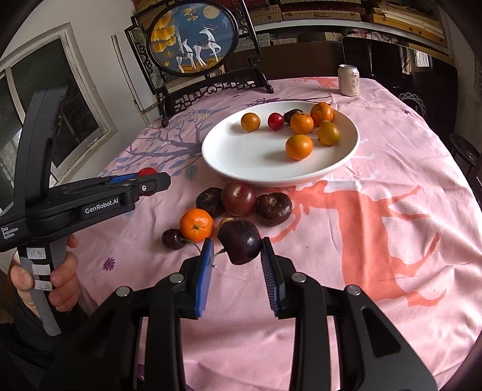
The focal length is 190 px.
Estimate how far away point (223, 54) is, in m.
0.490
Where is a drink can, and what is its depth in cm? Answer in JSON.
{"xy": [348, 75], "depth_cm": 35.9}
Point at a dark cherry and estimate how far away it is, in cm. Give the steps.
Location: (238, 235)
Edges: (230, 220), (252, 260)
Size in the image = √((252 − 230)² + (260 − 220)²) = 46 px
Real size ≈ 3.1 cm
Depth = focal length × real size ÷ size in the image = 190 × 3.1 ÷ 46 = 12.8 cm
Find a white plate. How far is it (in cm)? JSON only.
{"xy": [255, 158], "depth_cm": 28.7}
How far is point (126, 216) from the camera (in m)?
0.282
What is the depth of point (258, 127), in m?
0.350
